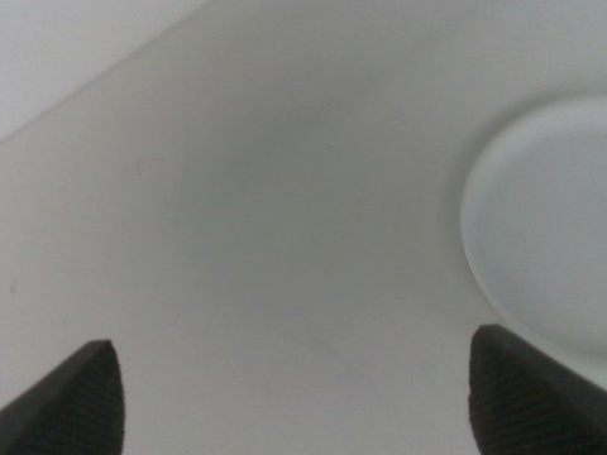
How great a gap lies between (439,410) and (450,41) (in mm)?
309

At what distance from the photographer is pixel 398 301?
40.7 cm

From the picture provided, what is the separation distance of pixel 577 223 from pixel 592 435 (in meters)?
0.349

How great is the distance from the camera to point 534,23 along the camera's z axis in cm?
48.8

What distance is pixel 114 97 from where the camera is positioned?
0.560m

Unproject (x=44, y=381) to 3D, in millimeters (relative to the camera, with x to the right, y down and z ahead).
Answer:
(-43, 26, 95)

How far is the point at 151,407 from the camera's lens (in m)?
0.421

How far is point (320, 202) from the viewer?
0.456 m

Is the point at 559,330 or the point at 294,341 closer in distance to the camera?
the point at 559,330

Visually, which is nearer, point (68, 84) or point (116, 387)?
point (116, 387)

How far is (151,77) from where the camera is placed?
55.9 centimetres

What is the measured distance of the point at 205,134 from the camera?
1.684 feet

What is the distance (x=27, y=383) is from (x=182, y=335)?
136 mm

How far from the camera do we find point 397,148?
462mm

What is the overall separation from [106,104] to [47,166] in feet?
0.271

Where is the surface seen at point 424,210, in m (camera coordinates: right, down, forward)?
(0.091, -0.013, 0.432)

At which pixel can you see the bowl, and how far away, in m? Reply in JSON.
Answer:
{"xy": [587, 221], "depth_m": 0.390}
